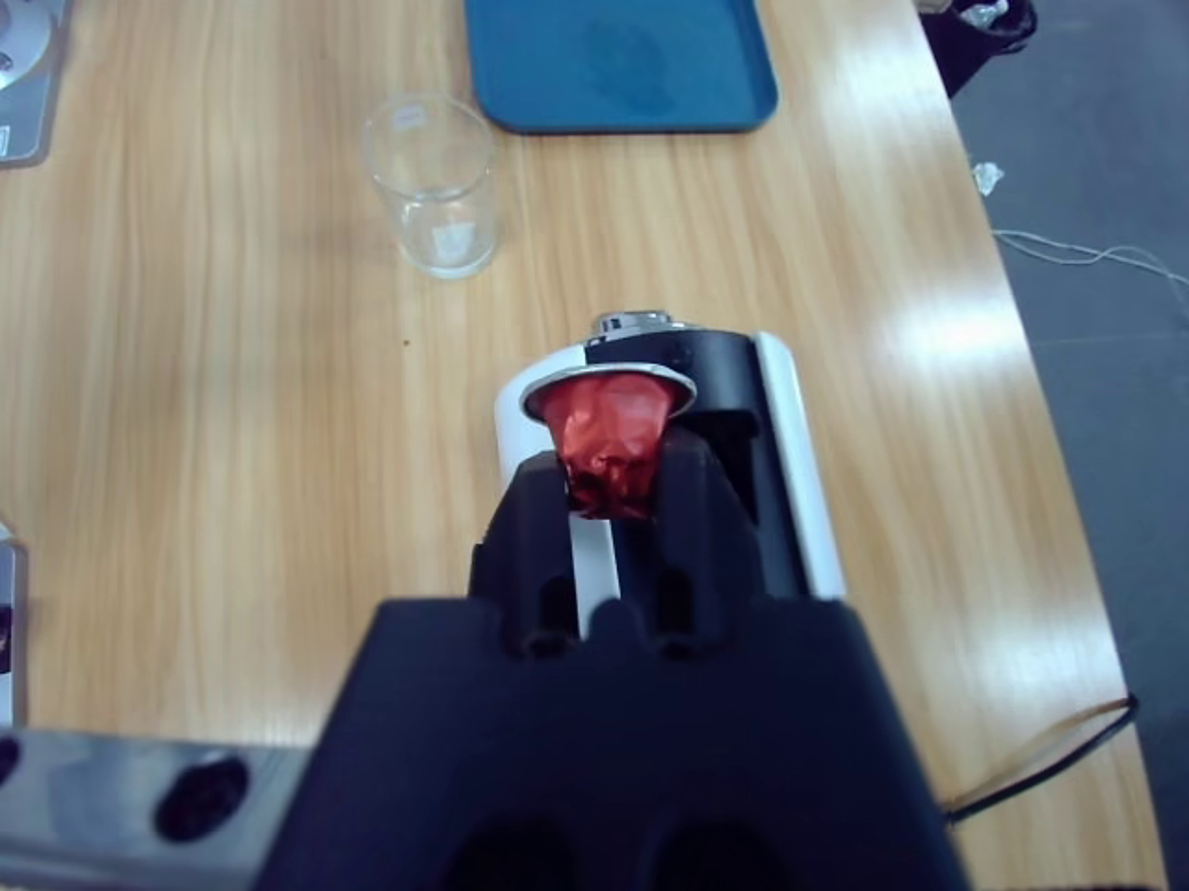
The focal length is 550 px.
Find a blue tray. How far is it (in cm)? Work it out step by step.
Pixel: (560, 65)
Endpoints: (472, 66), (771, 66)
Span in pixels = 771 − 472 = 299 px
Actual span ≈ 23.6 cm
Depth = focal length × actual span ÷ span in pixels = 550 × 23.6 ÷ 299 = 43.4 cm
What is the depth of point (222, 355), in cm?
34.3
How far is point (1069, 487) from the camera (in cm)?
40.8
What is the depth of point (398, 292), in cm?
36.8
